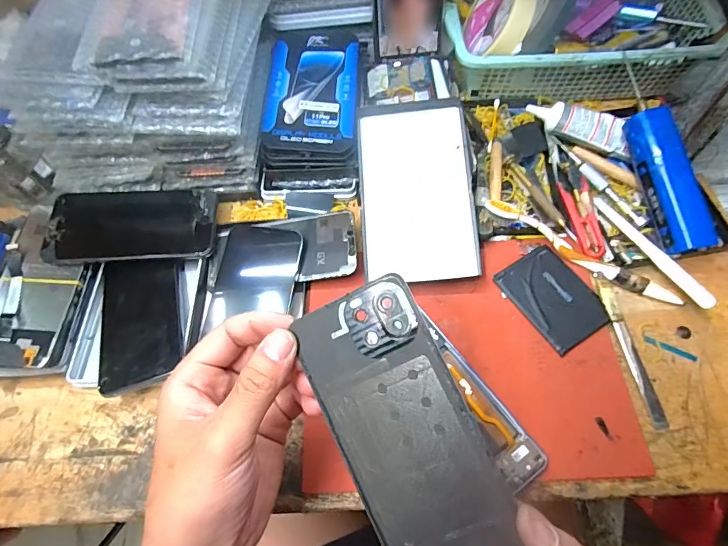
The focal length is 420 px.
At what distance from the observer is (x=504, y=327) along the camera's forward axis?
0.356 m

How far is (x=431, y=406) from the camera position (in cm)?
21.3

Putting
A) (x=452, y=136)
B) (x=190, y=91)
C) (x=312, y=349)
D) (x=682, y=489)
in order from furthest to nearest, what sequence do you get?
(x=452, y=136) > (x=190, y=91) > (x=682, y=489) > (x=312, y=349)

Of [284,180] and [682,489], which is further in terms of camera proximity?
[284,180]

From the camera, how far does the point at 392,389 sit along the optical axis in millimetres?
218

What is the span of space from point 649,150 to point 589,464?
270mm

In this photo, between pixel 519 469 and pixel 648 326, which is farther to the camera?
pixel 648 326

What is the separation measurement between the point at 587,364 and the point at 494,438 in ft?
0.331

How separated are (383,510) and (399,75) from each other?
1.366 feet

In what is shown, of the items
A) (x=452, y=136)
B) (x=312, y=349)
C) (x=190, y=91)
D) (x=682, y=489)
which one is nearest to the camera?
(x=312, y=349)

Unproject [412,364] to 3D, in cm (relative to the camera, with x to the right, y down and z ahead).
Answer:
(2.5, 4.7, 21.6)

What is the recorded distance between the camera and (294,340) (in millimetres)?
227

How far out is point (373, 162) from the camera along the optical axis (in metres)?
0.405

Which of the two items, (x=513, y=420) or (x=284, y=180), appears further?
(x=284, y=180)

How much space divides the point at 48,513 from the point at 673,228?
55.2 centimetres

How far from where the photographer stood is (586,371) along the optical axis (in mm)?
335

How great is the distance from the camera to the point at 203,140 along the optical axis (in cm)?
38.2

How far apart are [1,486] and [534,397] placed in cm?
42.3

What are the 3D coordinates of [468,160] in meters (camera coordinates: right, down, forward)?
(0.100, -0.108, 0.398)

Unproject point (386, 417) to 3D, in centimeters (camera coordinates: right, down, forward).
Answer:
(1.2, 7.5, 21.8)

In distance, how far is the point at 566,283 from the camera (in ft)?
1.198

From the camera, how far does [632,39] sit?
423mm

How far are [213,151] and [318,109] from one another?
111mm
